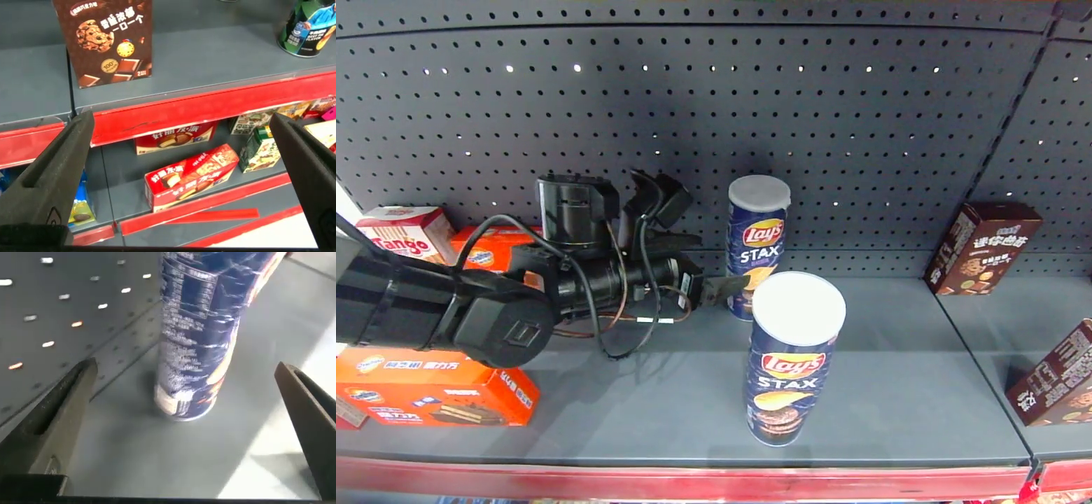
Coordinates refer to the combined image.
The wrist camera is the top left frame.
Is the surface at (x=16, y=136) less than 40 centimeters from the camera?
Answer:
Yep.
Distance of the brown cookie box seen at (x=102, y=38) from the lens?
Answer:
Around 24.4 centimeters.
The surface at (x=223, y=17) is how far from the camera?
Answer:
Around 42.2 centimeters.
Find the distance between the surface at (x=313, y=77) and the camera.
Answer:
Around 34.4 centimeters.
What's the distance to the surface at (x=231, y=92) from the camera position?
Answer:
Around 31.4 centimeters.
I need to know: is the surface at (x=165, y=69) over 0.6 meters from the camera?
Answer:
Nope.
